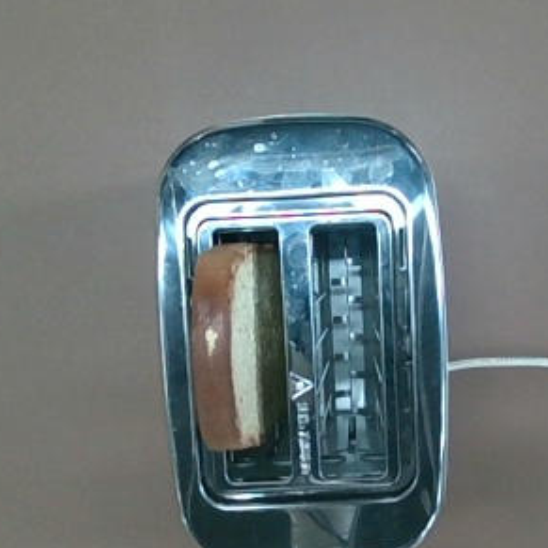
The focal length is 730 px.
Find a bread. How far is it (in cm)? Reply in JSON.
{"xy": [240, 381], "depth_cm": 35.9}
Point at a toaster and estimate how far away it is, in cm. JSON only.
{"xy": [339, 494], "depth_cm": 40.1}
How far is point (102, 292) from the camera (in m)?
0.57
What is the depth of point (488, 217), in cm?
56.2
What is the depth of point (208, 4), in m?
0.55
